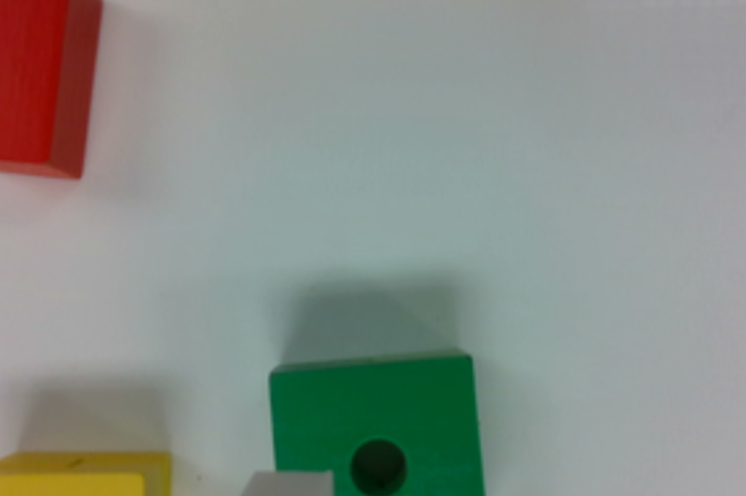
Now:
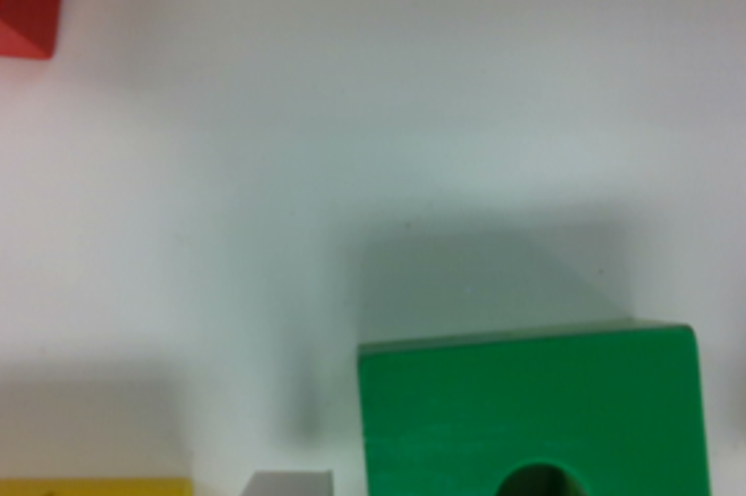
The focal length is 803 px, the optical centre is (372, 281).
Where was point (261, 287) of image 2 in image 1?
[216, 327]
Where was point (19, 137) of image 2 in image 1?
[59, 230]
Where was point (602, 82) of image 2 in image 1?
[438, 195]
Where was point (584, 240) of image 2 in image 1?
[427, 297]
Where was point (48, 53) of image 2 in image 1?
[78, 176]
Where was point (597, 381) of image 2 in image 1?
[413, 389]
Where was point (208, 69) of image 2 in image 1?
[183, 186]
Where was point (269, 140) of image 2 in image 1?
[222, 231]
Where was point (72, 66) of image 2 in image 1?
[94, 184]
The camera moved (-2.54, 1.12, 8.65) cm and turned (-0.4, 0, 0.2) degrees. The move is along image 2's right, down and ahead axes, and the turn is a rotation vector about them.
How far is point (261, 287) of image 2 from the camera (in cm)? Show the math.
Match in image 1: (216, 327)
Lens distortion: small
Corrected for the turn = (216, 327) rotated by (0.4, 0, -0.2) degrees = (216, 322)
Shift in x = 216 - 261 = -45 px
Pixels from centre = 216 - 372 = -156 px
Depth = (focal length * move right - pixels from centre * move ahead) / shift = (803 * (-2.54) - (-156) * 8.65) / (-45) = (-2039.62 - (-1349.4)) / (-45) = -690.22 / (-45) = 15.3 cm
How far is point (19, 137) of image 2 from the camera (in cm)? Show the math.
Match in image 1: (59, 230)
Lens distortion: small
Corrected for the turn = (59, 230) rotated by (0.4, 0, -0.2) degrees = (59, 225)
Shift in y = 225 - 137 = 88 px
Pixels from centre = 225 - 281 = -56 px
Depth = (focal length * move down - pixels from centre * move ahead) / shift = (803 * 1.12 - (-56) * 8.65) / 88 = (899.36 - (-484.4)) / 88 = 1383.76 / 88 = 15.7 cm
